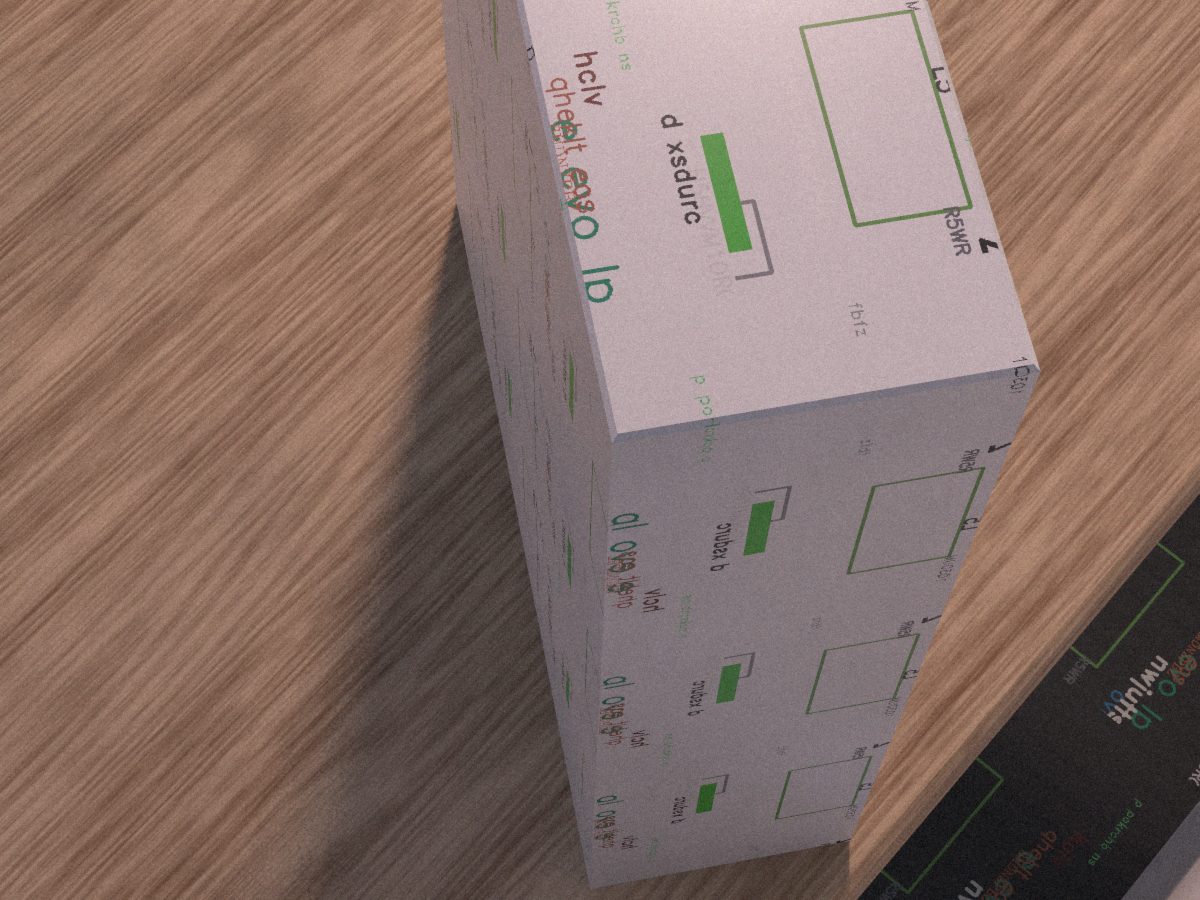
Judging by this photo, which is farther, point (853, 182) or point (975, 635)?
point (975, 635)

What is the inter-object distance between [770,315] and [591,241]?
2.4 cm

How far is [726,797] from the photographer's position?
43.2 centimetres

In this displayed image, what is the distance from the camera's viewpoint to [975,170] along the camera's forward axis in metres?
0.301

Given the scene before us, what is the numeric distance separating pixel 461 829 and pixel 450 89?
0.500ft

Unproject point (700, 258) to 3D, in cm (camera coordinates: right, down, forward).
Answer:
(1.3, -2.4, 29.5)

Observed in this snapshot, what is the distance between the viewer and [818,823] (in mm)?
461

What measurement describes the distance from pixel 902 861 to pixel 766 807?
3.096 feet

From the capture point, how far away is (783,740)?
407mm

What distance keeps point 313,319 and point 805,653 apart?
0.643ft

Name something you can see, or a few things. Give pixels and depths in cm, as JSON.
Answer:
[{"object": "box", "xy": [731, 391], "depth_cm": 28.7}]

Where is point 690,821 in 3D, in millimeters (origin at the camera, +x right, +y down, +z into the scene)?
(17, 70, 442)

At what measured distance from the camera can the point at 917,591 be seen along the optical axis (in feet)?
1.156

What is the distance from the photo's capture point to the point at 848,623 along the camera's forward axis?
0.359 m

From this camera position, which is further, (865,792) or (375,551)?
(375,551)

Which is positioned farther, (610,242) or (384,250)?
(384,250)

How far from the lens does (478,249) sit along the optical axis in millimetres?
487

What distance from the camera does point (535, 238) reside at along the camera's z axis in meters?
0.344
